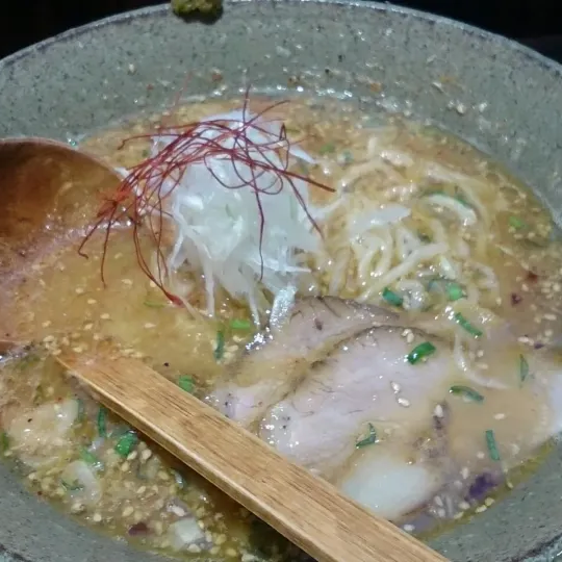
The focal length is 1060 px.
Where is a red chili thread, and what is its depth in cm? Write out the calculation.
Location: (172, 172)
Endpoints: (78, 249), (286, 136)
Apparent size = sqrt((286 - 78)**2 + (249 - 136)**2) = 237 px
True size ~ 6.9 cm
Distance = focal length * true size / apparent size = 1060 * 6.9 / 237 = 30.9 cm
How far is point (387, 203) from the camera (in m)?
0.320
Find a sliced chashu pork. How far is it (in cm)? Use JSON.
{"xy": [362, 391], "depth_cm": 27.0}
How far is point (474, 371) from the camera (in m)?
0.274
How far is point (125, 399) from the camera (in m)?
0.253
